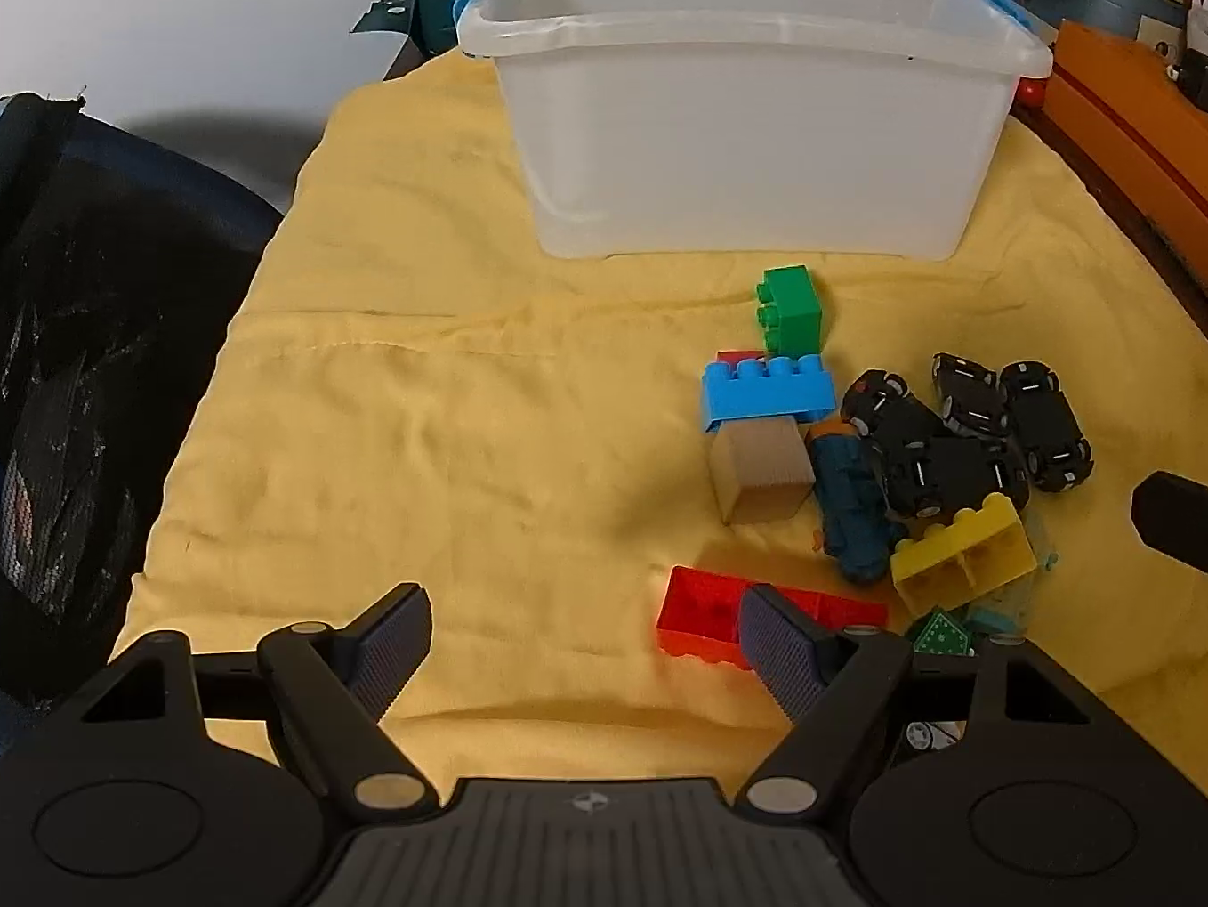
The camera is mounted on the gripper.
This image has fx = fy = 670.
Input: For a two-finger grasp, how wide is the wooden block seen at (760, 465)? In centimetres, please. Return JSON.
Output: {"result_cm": 3.7}
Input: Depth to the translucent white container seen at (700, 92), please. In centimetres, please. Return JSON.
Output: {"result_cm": 25.5}
